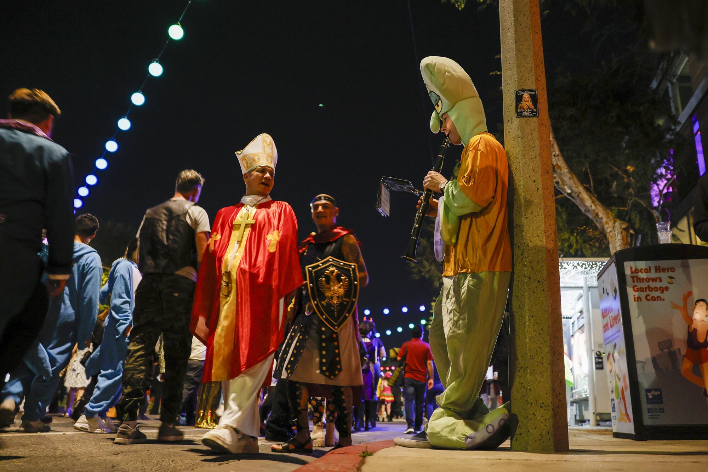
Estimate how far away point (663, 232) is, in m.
6.309
